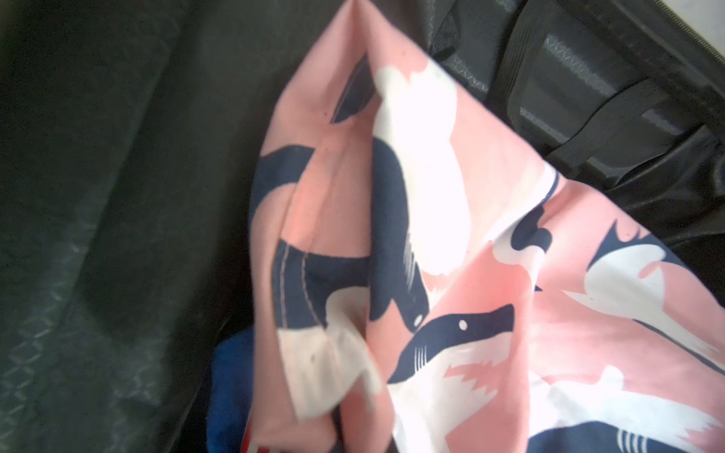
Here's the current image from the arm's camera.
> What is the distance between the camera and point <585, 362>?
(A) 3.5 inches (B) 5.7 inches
B
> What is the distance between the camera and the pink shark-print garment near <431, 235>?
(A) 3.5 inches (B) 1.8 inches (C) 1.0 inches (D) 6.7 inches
A
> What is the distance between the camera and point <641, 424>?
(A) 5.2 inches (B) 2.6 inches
A
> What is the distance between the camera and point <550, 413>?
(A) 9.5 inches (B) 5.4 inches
B
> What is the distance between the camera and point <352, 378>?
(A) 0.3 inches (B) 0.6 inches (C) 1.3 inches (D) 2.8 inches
D
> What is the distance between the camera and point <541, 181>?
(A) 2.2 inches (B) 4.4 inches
B
